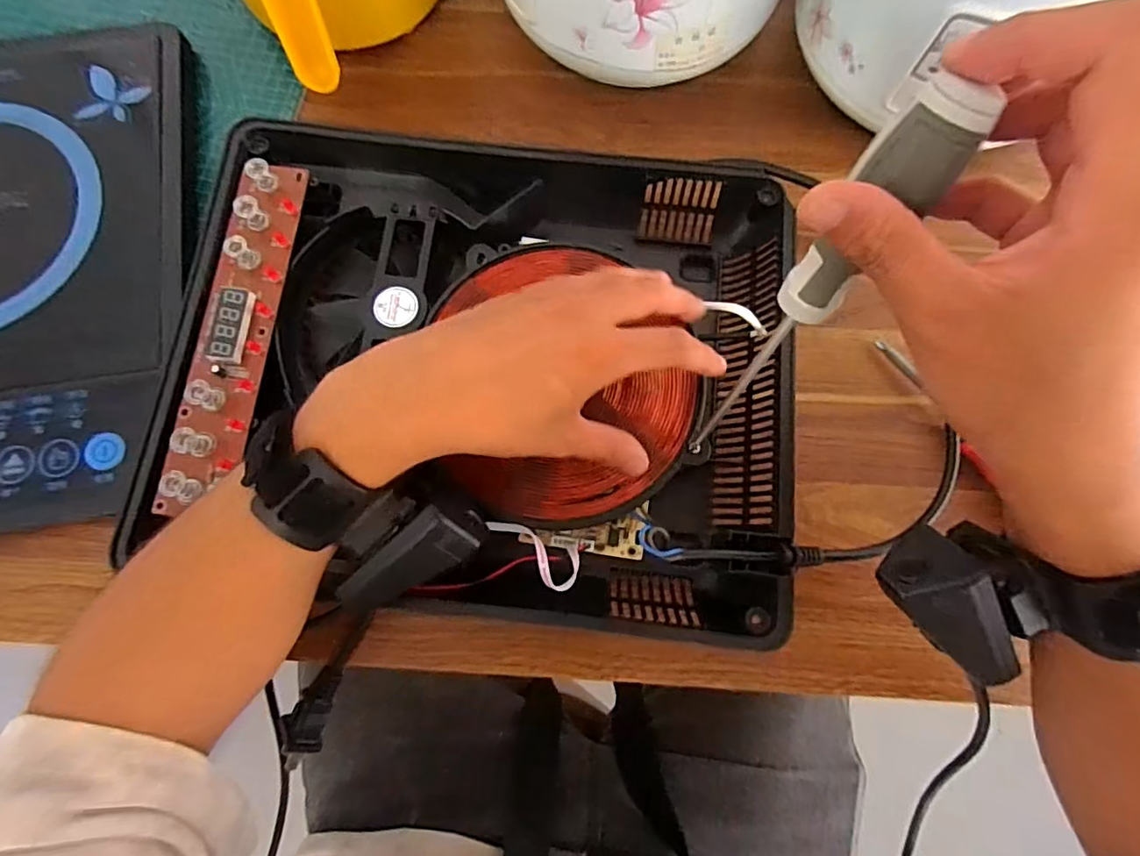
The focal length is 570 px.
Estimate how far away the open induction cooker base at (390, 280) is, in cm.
34.3
